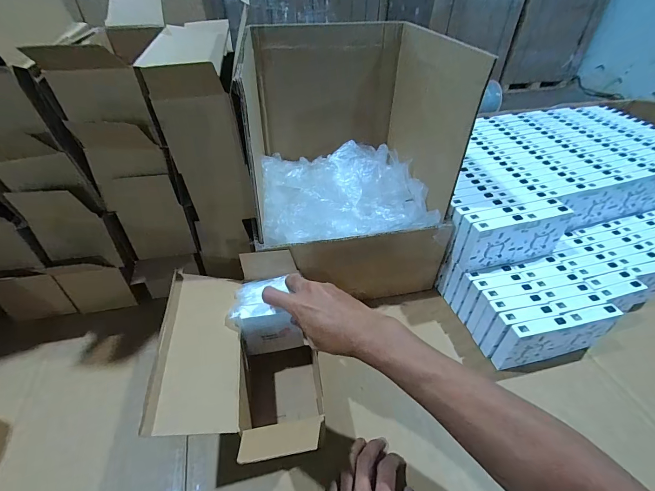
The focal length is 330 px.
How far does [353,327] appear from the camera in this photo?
1.130 feet

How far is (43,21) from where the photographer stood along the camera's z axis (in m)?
0.412

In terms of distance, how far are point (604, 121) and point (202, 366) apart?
0.980 meters

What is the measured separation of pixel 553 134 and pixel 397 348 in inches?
26.18

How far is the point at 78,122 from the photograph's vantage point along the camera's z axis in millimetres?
380

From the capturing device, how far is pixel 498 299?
0.483 metres

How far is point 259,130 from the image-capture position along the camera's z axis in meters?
0.637

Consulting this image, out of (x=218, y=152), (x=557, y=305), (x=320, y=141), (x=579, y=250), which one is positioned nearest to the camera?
(x=218, y=152)

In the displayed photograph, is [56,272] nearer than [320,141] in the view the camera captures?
Yes

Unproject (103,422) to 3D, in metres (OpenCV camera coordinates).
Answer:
(-0.291, 0.230, 0.428)

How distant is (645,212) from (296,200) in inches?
27.05

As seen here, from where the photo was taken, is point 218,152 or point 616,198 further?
point 616,198

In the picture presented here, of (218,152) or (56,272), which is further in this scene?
(56,272)

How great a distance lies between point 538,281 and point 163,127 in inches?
22.54

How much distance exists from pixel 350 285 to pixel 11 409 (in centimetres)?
49.4

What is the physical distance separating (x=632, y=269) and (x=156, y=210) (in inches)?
29.33

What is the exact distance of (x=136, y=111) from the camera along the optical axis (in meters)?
0.381

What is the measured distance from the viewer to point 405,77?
599 millimetres

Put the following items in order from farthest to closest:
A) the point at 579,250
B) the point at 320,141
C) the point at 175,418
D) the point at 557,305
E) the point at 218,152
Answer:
the point at 320,141 > the point at 579,250 > the point at 557,305 > the point at 218,152 > the point at 175,418

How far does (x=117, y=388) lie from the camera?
0.462 m

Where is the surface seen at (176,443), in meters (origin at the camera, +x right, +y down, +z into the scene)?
(-0.188, 0.245, 0.409)

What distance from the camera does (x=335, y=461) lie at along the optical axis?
382mm

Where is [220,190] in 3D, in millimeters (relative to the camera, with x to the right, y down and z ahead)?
(-152, -78, 471)
